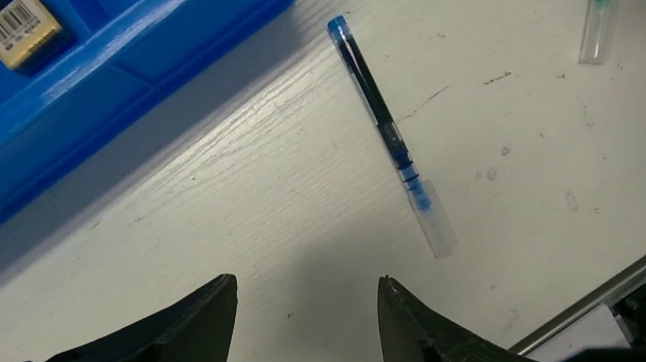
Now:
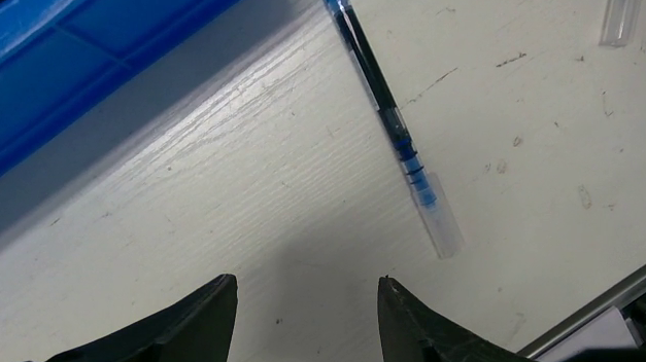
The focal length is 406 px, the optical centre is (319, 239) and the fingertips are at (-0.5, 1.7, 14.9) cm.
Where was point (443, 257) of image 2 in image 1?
[439, 257]
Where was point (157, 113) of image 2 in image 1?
[183, 130]
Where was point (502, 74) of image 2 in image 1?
[489, 91]
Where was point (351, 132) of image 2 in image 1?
[353, 145]
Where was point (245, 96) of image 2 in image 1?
[260, 114]
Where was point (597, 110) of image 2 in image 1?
[579, 122]
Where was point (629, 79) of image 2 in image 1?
[607, 93]
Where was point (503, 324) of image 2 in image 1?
[497, 320]
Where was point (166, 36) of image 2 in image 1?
[192, 65]
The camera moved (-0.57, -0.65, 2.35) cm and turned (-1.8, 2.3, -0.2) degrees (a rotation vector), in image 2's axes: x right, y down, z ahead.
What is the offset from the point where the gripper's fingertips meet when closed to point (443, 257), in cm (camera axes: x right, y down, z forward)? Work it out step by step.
Same point in image 1: (439, 257)
Lens distortion: small
Corrected for the turn = (439, 257) rotated by (1.8, -2.3, 0.2) degrees = (421, 244)
Parallax in x = 421 - 443 = -22 px
Pixels from centre = 421 - 319 = 102 px
Depth = (focal length * move right - pixels from centre * move ahead) / parallax = (406 * (-0.57) - 102 * 2.35) / (-22) = (-231.42 - 239.7) / (-22) = -471.12 / (-22) = 21.4 cm
Right of the camera = (x - centre x) * depth / focal length = (443 - 319) * 21.4 / 406 = 6.5 cm
Down from the camera = (y - centre y) * depth / focal length = (257 - 239) * 21.4 / 406 = 0.9 cm
Offset = (right, down, depth) - fingertips = (6.5, 0.9, 21.4) - (-0.5, 1.7, 14.9) = (7.0, -0.8, 6.5) cm
Between the fingers? no
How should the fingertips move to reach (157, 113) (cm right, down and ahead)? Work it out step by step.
Same point in image 1: (183, 130)
Lens distortion: small
Corrected for the turn = (183, 130) rotated by (1.8, -2.3, 0.2) degrees = (164, 114)
Parallax in x = 164 - 157 = 7 px, too small to triangulate
Depth ≈ 18.8 cm
Right of the camera = (x - centre x) * depth / focal length = (157 - 319) * 18.8 / 406 = -7.5 cm
Down from the camera = (y - centre y) * depth / focal length = (113 - 239) * 18.8 / 406 = -5.8 cm
Offset = (right, down, depth) - fingertips = (-7.5, -5.8, 18.8) - (-0.5, 1.7, 14.9) = (-7.0, -7.5, 3.9) cm
Between the fingers? no
